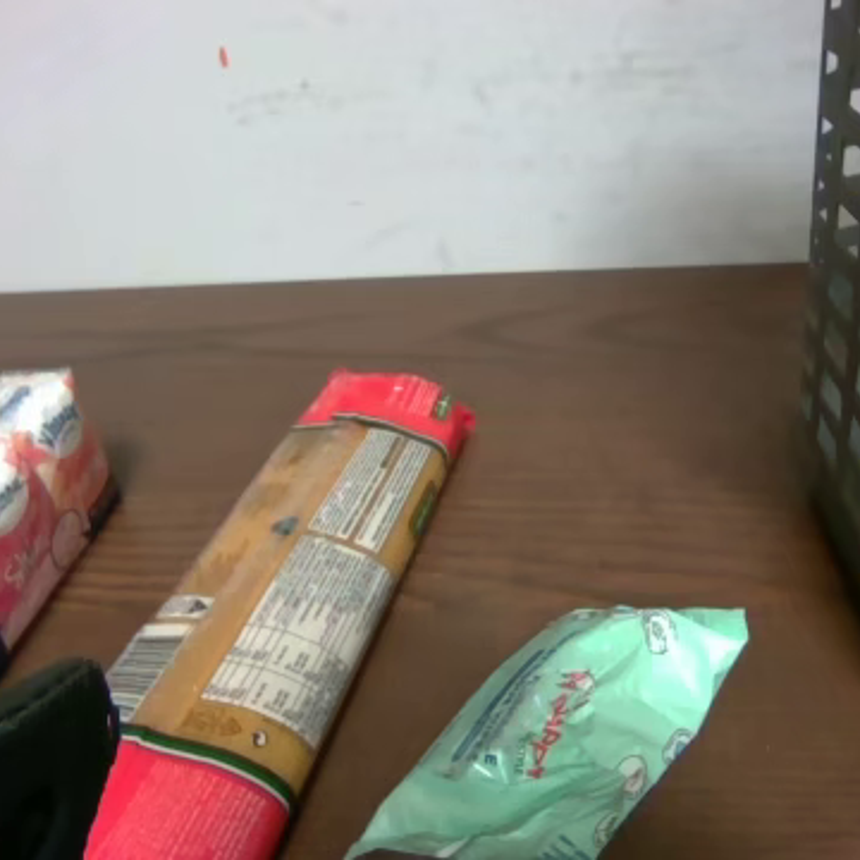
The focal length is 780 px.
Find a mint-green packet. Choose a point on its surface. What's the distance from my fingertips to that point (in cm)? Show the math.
Where the fingertips would meet: at (477, 706), depth ≈ 9.5 cm
Mint-green packet: at (572, 729), depth ≈ 22.4 cm
Ahead = object depth - fingertip depth = 22.4 - 9.5 = 12.9 cm
Right of the fingertips ≈ 2.6 cm
Down from the fingertips ≈ 5.3 cm
Total distance = sqrt(ahead^2 + right^2 + down^2) = sqrt(12.9^2 + 2.6^2 + 5.3^2) = 14.2 cm
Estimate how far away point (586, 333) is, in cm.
52.4
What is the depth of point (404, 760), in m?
0.27
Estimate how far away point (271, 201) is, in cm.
58.8
